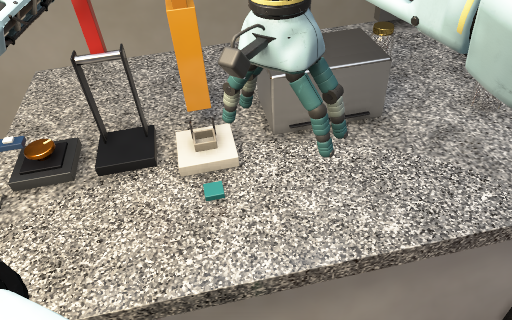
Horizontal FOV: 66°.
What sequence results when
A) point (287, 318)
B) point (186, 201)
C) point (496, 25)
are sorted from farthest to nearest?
point (287, 318)
point (186, 201)
point (496, 25)

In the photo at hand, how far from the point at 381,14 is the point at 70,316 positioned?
1.25 m

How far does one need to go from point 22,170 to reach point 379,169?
76.8 centimetres

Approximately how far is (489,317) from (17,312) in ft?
4.53

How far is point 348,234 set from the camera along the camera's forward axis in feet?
2.35

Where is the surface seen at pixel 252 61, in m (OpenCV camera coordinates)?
(-0.004, -0.099, 0.397)

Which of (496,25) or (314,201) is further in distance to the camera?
(314,201)

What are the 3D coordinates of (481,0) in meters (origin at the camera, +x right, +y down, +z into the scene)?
(0.106, -0.075, 0.186)

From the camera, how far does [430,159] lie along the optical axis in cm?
85.1

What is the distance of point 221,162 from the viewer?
2.791ft

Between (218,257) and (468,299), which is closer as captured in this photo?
(218,257)

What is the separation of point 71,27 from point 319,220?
5.402 ft

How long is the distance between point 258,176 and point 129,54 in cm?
142.3

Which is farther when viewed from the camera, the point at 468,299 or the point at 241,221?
the point at 468,299

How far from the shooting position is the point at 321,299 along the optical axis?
2.975ft

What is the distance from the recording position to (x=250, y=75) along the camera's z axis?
42.4 centimetres

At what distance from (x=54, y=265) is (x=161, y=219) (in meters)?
0.20

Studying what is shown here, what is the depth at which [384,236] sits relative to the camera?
0.71 metres

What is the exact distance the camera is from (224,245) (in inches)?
28.12

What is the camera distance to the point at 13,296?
0.14 meters

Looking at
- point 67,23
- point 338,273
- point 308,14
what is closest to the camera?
point 308,14

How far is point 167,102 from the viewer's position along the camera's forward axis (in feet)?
3.57

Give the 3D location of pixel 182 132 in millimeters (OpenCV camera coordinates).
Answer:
(-173, -65, 929)
